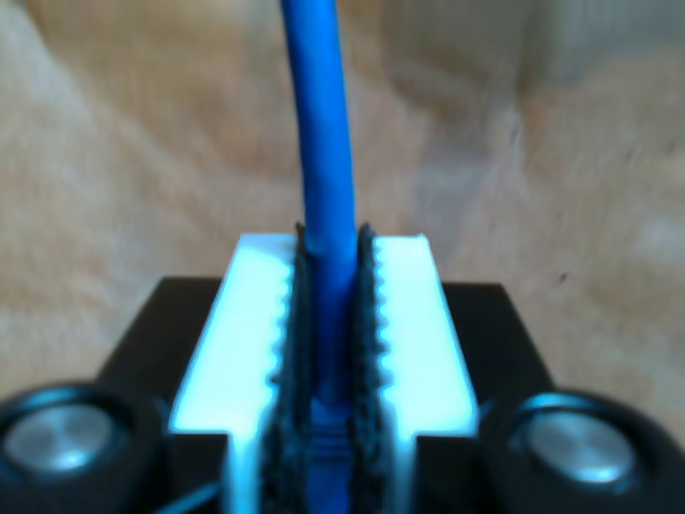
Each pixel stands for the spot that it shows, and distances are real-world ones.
Between pixel (256, 242) and pixel (487, 100), the distance is 6.5 cm.
Of pixel (487, 100) and pixel (324, 171), the one in front from the camera's view is pixel (324, 171).
Comparing pixel (256, 242) with pixel (597, 218), the nearer to the camera is pixel (256, 242).
The distance from the camera to pixel (206, 228) is 16.1 cm.
Along the camera's viewing axis, pixel (574, 216) is 14.6 cm out.
The image puts pixel (158, 267) at a depth of 16.7 cm.
